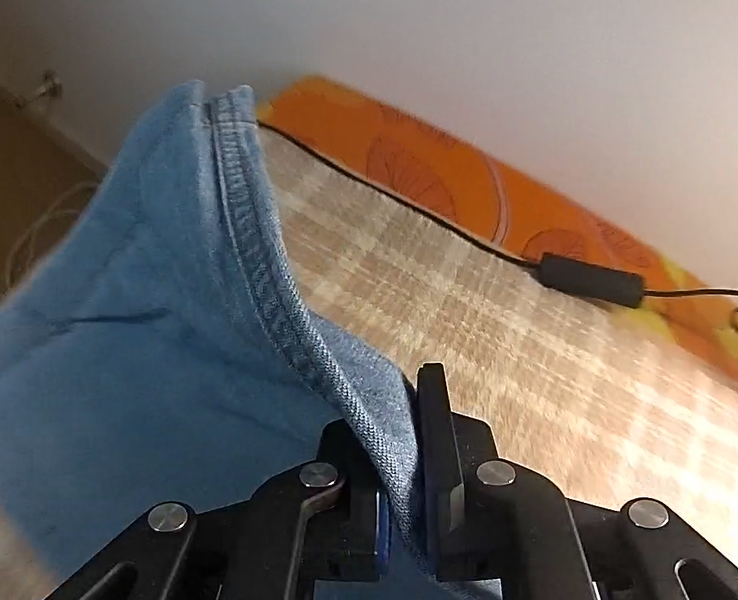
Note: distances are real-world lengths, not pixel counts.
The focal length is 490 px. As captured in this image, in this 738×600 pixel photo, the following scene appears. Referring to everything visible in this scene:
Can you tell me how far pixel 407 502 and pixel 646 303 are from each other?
257mm

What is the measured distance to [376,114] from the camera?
326 millimetres

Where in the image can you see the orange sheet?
[456,168]

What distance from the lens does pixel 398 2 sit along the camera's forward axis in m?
0.28

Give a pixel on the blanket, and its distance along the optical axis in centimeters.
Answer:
(535, 344), 23.5 centimeters

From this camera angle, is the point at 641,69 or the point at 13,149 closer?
the point at 641,69

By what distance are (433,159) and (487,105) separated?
0.169 feet

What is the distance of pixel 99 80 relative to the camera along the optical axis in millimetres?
498

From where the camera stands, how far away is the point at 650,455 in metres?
0.21

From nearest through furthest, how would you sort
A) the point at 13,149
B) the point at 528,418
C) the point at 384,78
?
the point at 528,418 → the point at 384,78 → the point at 13,149

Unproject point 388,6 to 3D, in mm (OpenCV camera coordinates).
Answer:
(10, -191, 280)

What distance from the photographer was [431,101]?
0.32 metres

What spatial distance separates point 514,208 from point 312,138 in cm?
13.5

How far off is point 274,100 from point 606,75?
21.9 cm

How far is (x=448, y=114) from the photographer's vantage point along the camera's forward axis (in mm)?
317

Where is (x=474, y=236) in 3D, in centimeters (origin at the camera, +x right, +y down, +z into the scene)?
(5.9, -3.5, 26.9)

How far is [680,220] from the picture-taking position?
273mm

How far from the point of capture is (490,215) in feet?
0.94
